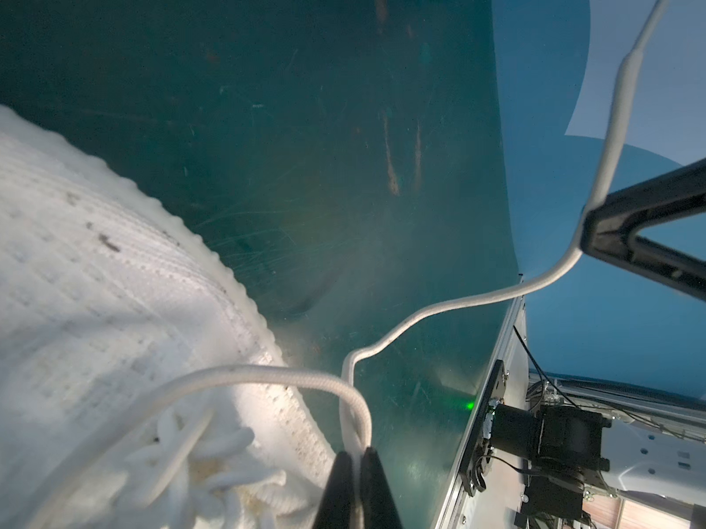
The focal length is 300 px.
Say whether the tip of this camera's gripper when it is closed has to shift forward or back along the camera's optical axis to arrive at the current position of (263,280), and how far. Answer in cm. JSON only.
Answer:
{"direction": "forward", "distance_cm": 5.6}

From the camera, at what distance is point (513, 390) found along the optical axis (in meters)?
0.592

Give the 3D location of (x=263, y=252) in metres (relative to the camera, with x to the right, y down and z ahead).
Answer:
(-0.044, -0.005, 0.145)

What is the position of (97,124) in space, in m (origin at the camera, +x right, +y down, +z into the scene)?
(-0.082, -0.042, 0.099)

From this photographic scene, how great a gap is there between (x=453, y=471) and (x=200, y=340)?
38.5cm

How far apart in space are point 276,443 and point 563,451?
41.2 centimetres

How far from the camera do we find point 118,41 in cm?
10.4

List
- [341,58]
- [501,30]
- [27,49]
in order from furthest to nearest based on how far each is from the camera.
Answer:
[501,30], [341,58], [27,49]

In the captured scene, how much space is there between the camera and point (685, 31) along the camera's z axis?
0.361 m

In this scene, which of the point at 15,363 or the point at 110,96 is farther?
the point at 110,96

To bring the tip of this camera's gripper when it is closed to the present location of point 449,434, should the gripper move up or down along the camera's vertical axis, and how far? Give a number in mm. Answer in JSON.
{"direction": "down", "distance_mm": 132}

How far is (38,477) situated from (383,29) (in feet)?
0.862

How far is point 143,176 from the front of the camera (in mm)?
108

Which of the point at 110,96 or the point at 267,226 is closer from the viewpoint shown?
the point at 110,96

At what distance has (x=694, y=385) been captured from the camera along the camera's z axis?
1.780ft

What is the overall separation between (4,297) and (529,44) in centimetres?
55.0

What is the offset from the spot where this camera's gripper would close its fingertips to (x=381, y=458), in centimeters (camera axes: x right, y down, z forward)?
(2.3, 8.9, 14.0)

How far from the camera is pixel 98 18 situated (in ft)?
0.329

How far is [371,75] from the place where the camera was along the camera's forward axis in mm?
207

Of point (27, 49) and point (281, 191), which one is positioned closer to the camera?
point (27, 49)

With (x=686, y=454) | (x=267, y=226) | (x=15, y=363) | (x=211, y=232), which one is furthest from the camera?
(x=686, y=454)

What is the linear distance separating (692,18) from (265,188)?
0.523 metres

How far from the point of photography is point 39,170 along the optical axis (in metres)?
0.069

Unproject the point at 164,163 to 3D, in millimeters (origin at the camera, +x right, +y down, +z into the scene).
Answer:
(-70, -34, 114)

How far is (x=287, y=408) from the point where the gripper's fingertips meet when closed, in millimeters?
40

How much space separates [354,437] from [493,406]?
1.365 ft

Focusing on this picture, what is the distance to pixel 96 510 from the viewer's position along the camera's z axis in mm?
66
